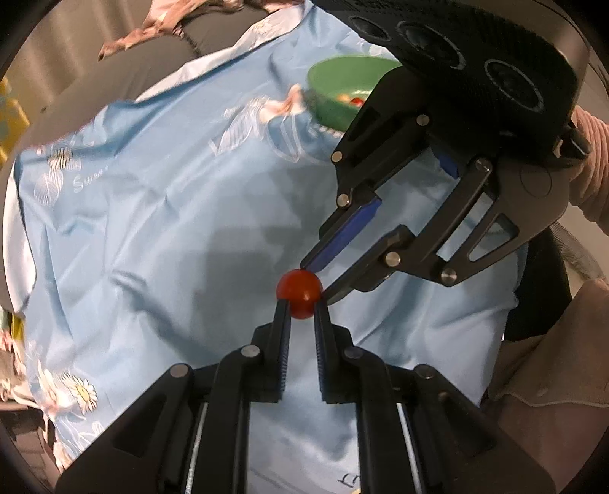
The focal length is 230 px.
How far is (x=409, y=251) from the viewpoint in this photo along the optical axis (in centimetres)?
9.7

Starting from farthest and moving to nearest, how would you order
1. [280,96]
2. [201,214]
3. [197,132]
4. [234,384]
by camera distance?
1. [280,96]
2. [197,132]
3. [201,214]
4. [234,384]

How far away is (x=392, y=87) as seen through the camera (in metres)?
0.102

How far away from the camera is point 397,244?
0.338ft

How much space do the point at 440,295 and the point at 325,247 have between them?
0.412ft

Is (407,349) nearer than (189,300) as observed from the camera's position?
Yes

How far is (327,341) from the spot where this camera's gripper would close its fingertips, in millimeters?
46

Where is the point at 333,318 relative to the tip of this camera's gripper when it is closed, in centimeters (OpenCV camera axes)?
(2.5, 2.5, 6.2)

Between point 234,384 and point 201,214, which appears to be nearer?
point 234,384

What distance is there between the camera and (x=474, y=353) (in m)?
0.158

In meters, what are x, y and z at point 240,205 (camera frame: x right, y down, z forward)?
(-0.072, -0.048, 0.250)

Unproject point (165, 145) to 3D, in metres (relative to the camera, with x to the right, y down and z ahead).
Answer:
(-0.233, -0.171, 0.309)

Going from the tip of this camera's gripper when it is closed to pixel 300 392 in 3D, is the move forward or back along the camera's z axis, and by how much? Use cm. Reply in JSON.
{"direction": "forward", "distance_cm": 3.5}

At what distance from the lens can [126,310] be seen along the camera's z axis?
167 millimetres

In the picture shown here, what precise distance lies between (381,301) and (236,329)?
0.427ft

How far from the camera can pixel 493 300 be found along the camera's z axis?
6.89 inches

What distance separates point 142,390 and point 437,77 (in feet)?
1.037

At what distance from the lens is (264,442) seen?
143mm

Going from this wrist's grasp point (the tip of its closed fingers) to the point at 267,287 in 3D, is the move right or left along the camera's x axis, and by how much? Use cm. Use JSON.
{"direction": "left", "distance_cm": 3.4}

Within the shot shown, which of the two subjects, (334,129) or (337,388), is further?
(334,129)

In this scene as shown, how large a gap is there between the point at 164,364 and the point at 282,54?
601 mm

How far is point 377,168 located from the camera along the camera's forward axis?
11.2 cm

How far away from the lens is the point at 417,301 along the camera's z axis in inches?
6.70

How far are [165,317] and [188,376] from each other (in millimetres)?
170

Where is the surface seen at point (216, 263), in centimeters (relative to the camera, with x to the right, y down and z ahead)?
(-8.8, 1.5, 22.1)

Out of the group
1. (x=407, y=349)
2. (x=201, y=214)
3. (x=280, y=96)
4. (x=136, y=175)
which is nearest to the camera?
(x=407, y=349)

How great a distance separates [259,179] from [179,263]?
0.132 metres
